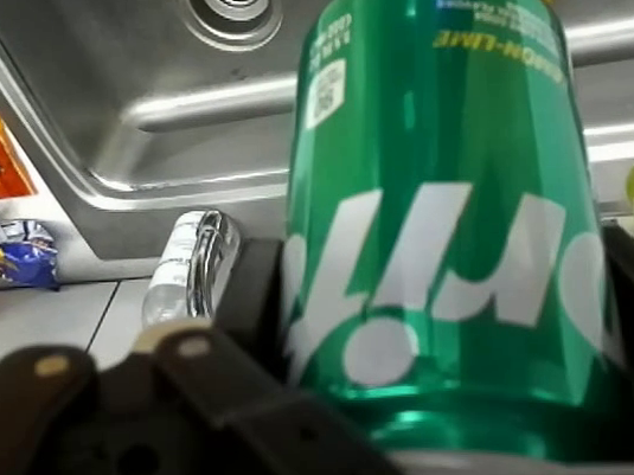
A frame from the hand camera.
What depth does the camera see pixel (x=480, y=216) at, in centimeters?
Around 12.9cm
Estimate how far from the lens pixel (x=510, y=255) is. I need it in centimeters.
Around 12.6cm
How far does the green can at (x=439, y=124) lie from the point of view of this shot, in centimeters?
Around 13.9cm
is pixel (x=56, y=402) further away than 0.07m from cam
Yep
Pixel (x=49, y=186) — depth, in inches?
Around 36.9in
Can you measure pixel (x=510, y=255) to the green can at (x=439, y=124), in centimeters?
Around 2.5cm
